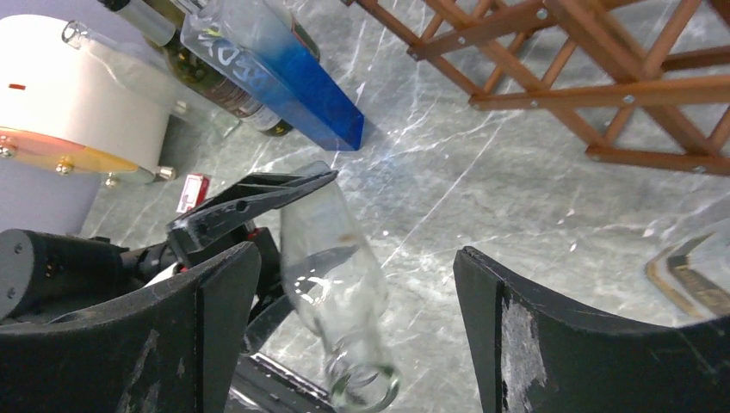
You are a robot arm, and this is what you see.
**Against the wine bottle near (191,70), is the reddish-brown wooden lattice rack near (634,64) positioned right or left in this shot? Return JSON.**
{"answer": "right"}

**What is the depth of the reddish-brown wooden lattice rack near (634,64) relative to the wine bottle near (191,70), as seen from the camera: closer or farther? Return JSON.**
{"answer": "closer"}

